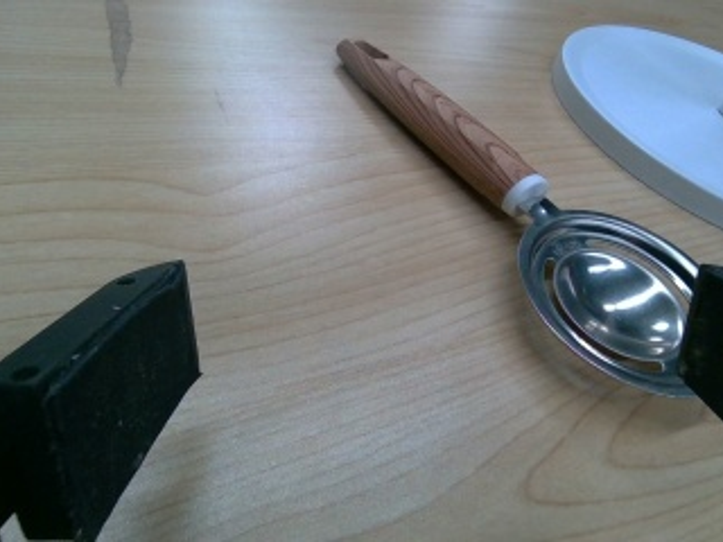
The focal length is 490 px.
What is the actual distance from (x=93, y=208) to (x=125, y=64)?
0.084 meters

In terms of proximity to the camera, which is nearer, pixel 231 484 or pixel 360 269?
pixel 231 484

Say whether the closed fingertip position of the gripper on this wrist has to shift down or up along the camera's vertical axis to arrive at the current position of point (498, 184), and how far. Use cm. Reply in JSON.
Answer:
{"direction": "up", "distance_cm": 3.3}

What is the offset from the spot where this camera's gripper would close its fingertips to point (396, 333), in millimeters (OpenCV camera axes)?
(-6, 16, 29)

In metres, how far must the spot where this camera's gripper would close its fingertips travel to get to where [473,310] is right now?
0.045

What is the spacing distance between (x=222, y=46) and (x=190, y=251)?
0.408 feet

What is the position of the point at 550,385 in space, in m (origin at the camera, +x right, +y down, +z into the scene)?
(0.054, 0.033, 0.137)

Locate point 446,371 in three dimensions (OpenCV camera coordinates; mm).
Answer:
(23, 28, 134)

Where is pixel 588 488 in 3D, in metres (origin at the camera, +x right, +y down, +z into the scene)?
(0.057, 0.055, 0.119)

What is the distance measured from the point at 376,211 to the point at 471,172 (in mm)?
39

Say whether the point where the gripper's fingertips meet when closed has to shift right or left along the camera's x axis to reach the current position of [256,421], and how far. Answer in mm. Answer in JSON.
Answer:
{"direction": "left", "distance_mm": 40}

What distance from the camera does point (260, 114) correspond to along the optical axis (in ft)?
0.640

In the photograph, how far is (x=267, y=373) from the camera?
12.4 cm

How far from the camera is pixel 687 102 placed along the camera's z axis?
26.5 centimetres

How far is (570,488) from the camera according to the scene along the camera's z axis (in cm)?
11.8

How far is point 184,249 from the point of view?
0.474 ft

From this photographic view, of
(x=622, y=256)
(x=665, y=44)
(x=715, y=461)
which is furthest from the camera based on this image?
(x=665, y=44)

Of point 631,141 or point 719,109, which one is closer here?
point 631,141

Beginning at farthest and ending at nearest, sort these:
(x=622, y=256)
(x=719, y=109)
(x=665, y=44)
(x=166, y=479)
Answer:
1. (x=665, y=44)
2. (x=719, y=109)
3. (x=622, y=256)
4. (x=166, y=479)

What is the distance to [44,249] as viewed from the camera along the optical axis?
0.446ft

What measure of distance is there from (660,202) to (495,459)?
15.7 cm

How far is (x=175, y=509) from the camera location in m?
0.101

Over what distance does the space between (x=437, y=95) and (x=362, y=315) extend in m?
0.105

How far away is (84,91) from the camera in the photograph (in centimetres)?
18.3

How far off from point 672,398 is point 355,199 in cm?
11.8

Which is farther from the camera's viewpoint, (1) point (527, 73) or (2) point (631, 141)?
(1) point (527, 73)

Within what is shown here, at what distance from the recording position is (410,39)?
0.268 m
